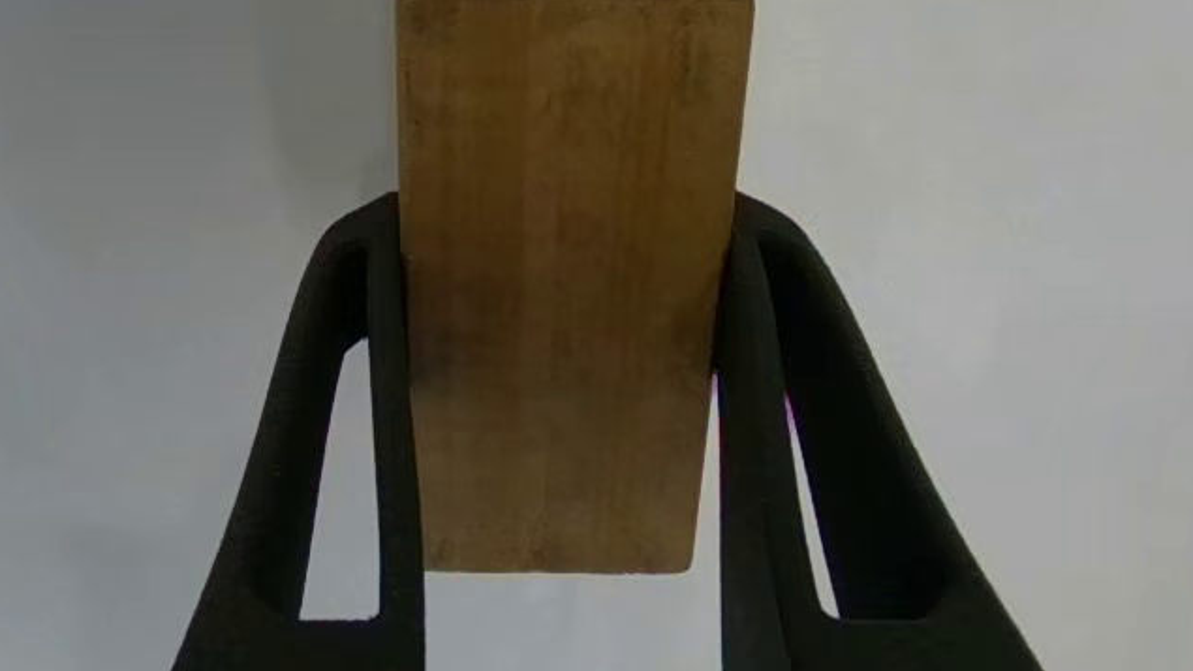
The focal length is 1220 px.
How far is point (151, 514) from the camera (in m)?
0.225
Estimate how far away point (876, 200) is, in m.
0.213
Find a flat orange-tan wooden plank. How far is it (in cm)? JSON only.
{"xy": [568, 265], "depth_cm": 12.8}
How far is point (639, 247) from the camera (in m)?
0.127
